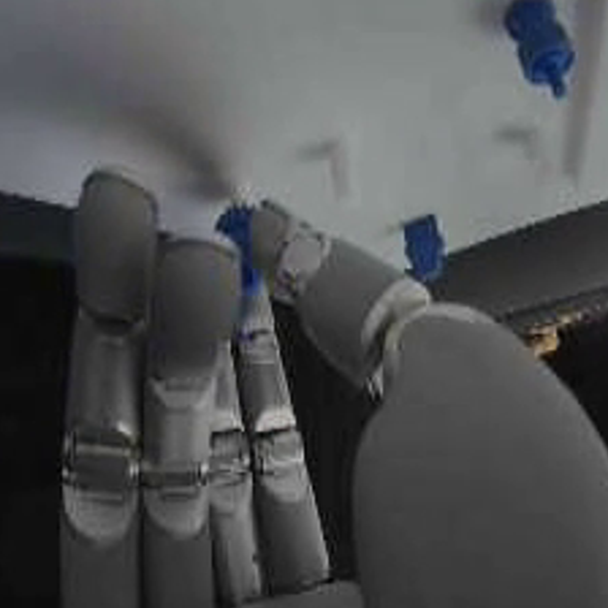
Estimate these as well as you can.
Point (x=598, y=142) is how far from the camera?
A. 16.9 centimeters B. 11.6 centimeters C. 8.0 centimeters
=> B
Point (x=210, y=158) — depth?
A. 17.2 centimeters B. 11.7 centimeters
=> B
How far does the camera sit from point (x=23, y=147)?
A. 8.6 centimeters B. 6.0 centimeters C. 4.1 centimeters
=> A
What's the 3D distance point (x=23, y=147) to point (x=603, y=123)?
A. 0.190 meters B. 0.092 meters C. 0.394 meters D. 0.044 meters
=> A
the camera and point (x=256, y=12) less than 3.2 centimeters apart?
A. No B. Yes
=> A
